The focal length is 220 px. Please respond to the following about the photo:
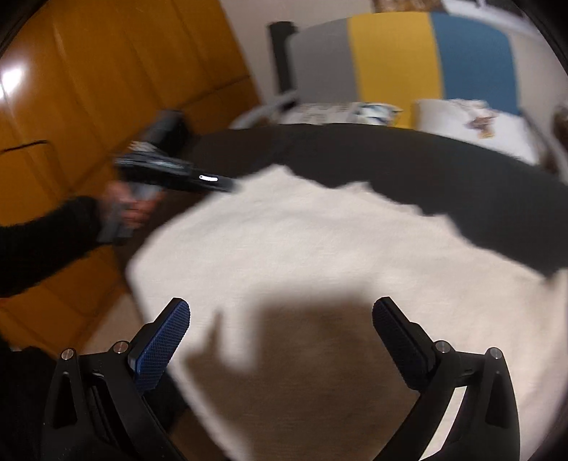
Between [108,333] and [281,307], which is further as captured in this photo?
[108,333]

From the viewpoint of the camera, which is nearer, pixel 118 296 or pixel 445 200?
pixel 445 200

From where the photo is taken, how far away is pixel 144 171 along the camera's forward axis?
8.19 inches

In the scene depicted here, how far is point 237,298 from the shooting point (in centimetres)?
19.5

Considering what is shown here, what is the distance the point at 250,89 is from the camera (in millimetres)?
1409

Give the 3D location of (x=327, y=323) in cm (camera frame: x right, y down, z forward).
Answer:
(3.4, 7.1, 15.9)

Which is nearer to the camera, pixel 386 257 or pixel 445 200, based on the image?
pixel 386 257

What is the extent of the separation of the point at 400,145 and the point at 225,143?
1.625 ft

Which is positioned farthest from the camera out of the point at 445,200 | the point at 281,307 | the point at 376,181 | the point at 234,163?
the point at 234,163

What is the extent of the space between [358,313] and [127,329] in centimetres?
130.3

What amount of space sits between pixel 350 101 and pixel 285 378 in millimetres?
1045

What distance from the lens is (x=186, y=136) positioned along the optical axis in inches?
11.98

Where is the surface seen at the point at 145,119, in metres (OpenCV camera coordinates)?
(-0.742, -0.608, 0.928)

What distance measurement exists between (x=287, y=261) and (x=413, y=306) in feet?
0.389

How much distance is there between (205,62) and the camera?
1.068 metres

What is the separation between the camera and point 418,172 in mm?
266

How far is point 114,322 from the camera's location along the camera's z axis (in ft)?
3.203

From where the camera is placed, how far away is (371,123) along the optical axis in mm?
657

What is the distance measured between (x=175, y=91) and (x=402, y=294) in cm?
140.9

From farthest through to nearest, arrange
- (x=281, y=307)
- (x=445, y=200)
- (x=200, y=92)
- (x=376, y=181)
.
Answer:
1. (x=200, y=92)
2. (x=376, y=181)
3. (x=445, y=200)
4. (x=281, y=307)

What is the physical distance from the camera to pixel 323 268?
19.1cm

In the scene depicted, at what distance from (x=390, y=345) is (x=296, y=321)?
0.313ft

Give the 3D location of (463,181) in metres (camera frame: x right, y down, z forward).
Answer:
(0.243, -0.068, 0.226)
